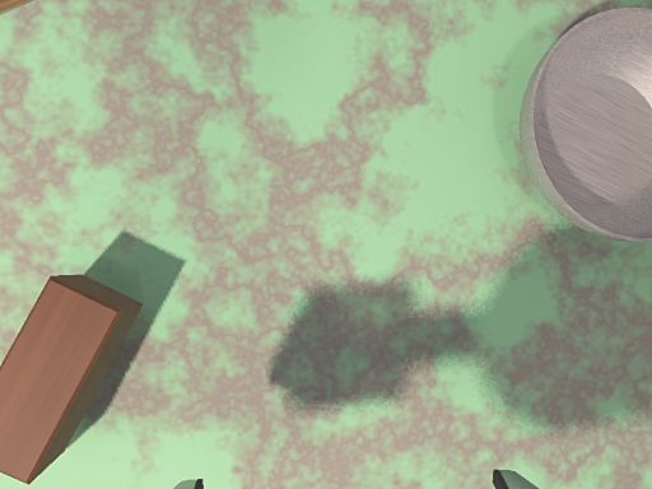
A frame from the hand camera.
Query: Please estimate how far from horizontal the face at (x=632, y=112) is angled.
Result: Approximately 0°.
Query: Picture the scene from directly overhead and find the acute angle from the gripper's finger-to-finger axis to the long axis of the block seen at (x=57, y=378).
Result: Approximately 62°.
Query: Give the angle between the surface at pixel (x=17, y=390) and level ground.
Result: Approximately 0°.
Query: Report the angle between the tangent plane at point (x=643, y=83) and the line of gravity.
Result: Approximately 58°.
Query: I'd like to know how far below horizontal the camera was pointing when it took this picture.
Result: Approximately 82°.
